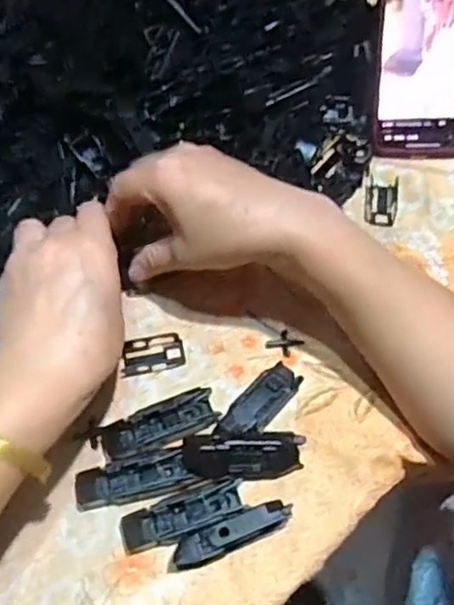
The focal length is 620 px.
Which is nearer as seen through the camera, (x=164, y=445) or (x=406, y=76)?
(x=164, y=445)

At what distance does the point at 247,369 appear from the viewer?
1.261ft

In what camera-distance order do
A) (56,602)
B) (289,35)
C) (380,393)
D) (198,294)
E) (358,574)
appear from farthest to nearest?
(358,574), (289,35), (198,294), (380,393), (56,602)

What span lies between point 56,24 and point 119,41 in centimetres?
4.4

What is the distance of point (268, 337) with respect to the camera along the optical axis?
396 millimetres

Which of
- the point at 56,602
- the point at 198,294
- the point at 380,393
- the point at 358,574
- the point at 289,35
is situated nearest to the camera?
the point at 56,602

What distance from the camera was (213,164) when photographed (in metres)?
0.352

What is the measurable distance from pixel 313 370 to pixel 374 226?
0.119m

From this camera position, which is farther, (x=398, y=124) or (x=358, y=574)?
(x=358, y=574)

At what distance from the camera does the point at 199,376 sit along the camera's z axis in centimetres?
38.4

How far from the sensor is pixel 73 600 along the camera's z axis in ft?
1.043

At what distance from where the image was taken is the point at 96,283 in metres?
0.322

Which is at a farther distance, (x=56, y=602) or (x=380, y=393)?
(x=380, y=393)

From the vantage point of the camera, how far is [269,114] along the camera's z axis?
43.9cm

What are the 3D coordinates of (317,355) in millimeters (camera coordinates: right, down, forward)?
(57, 34, 389)

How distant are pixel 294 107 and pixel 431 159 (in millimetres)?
112

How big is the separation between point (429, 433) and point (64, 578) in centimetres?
21.7

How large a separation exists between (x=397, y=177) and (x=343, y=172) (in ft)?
0.132

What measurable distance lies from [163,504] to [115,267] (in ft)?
0.428

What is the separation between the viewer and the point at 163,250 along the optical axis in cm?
37.2

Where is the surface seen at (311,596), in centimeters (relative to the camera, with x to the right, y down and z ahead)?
(13.1, 45.6, 93.4)

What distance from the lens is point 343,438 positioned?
0.353m

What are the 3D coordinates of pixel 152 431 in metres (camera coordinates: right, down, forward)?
(-0.043, 0.076, 0.358)
